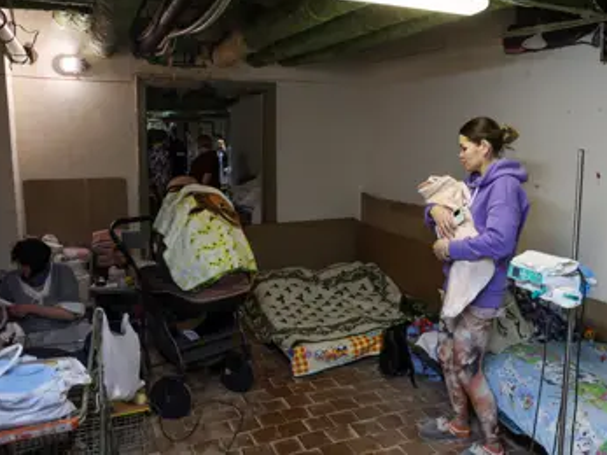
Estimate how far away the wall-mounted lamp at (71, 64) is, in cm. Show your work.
Edges: (52, 64), (89, 66)
Physical span ≈ 31.6 cm
Span in pixels = √((89 − 52)² + (66 − 64)²) = 37 px
Focal length ≈ 580 px
Distance from the camera = focal length × physical span / span in pixels = 580 × 31.6 / 37 = 495.4 cm
